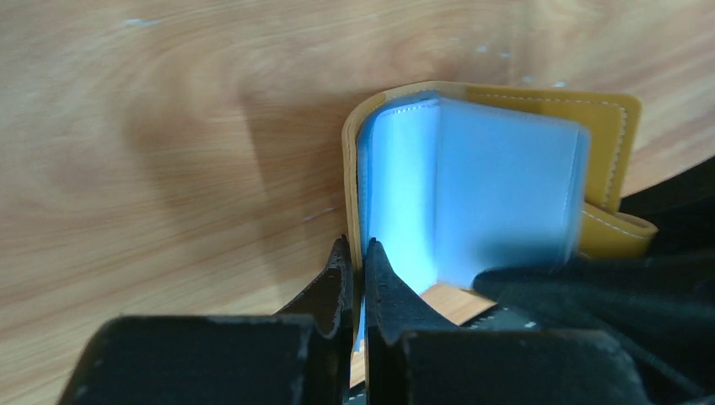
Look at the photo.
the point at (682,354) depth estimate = 0.120 m.
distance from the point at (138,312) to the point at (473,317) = 0.195 m.
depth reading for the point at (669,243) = 0.127 m.
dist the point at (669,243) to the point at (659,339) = 0.033 m.
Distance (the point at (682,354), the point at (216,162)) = 0.170 m.
